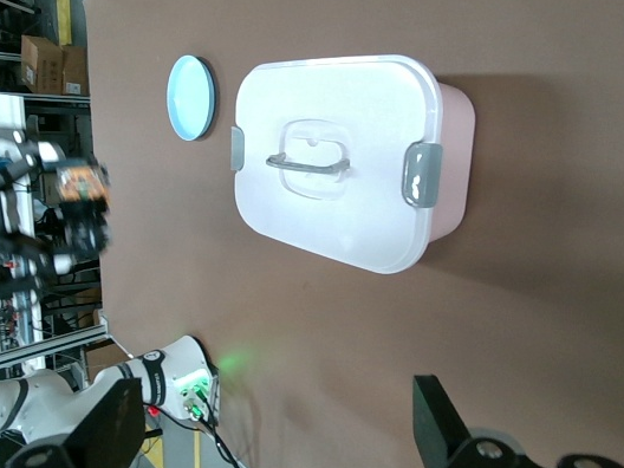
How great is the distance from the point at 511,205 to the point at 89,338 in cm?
169.3

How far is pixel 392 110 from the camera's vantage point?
1.548ft

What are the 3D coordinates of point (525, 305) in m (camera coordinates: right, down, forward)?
(0.261, 0.087, 0.561)

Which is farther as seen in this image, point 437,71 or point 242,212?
point 242,212

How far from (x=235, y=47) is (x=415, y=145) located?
0.58m

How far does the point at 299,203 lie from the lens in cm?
59.7

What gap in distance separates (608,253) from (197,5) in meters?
0.90

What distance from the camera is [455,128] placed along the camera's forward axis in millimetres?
512

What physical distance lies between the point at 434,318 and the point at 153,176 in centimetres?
88.1

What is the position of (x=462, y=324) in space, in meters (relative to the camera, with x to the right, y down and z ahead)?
(0.205, 0.123, 0.626)

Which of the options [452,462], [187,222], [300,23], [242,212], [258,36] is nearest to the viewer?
[452,462]

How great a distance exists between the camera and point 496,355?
597 millimetres

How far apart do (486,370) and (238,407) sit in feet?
2.16

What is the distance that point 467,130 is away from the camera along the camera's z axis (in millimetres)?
541

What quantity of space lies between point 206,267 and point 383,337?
524mm

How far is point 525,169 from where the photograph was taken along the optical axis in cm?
53.6

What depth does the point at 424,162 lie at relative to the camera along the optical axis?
0.46 meters

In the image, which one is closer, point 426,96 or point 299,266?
point 426,96

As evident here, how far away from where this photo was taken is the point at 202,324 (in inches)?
45.18

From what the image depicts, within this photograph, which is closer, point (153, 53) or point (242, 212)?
point (242, 212)

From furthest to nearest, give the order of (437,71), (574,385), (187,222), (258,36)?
(187,222) > (258,36) > (437,71) > (574,385)

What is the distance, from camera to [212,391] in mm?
1130

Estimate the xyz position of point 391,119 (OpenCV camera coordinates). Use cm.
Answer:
(8.3, -12.0, 47.5)
